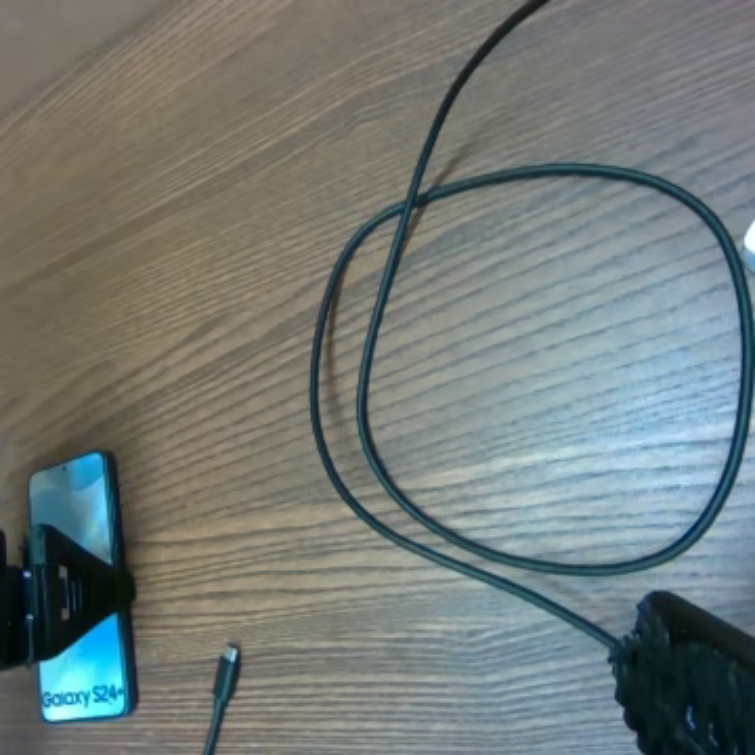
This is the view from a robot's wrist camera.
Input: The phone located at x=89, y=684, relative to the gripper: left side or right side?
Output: Left
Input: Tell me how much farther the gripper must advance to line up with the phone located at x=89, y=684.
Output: Approx. 21.5 cm
